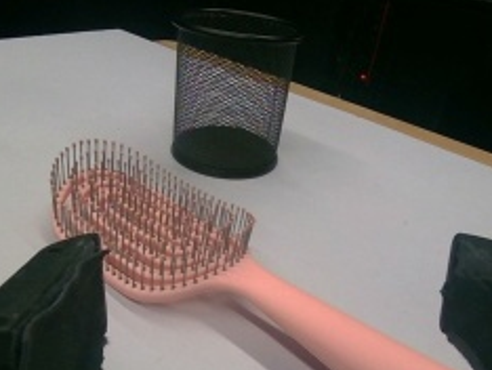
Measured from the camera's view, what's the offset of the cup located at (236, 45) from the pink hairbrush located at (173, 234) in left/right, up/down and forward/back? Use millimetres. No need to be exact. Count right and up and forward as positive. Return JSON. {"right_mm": 32, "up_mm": 115, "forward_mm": 45}
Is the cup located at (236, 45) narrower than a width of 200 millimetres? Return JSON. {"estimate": true}
